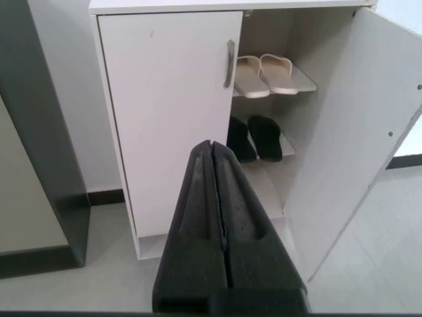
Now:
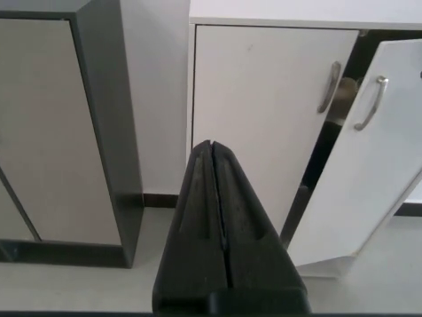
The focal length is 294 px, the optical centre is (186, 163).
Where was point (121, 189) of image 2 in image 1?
[60, 191]
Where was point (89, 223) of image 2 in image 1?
[30, 227]
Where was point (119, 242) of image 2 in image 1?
[65, 242]
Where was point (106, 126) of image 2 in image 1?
[29, 125]
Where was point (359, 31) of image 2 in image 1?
[243, 12]
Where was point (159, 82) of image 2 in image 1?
[82, 78]
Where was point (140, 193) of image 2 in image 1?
[84, 192]
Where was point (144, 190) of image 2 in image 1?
[87, 189]
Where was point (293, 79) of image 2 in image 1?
[196, 59]
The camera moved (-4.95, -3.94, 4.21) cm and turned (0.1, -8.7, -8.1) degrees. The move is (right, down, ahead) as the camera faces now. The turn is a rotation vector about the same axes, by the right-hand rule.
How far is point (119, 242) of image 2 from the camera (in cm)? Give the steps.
In image 1: (65, 242)
Lens distortion: small
Corrected for the turn = (65, 242) rotated by (-0.1, 8.7, 8.1) degrees = (105, 225)
Shift in y = 225 - 242 = -17 px
Pixels from centre = 225 - 163 = 62 px
Depth = (focal length × move down - pixels from centre × move ahead) / shift = (294 × (-3.94) - 62 × 4.21) / (-17) = (-1158.36 - 261.02) / (-17) = -1419.38 / (-17) = 83.5 cm
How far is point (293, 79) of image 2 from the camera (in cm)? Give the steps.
In image 1: (196, 59)
Lens distortion: small
Corrected for the turn = (196, 59) rotated by (-0.1, 8.7, 8.1) degrees = (256, 63)
Shift in x = 256 - 293 = -37 px
Pixels from centre = 256 - 186 = 70 px
Depth = (focal length × move right - pixels from centre × move ahead) / shift = (294 × (-4.95) - 70 × 4.21) / (-37) = (-1455.3 - 294.7) / (-37) = -1750 / (-37) = 47.3 cm
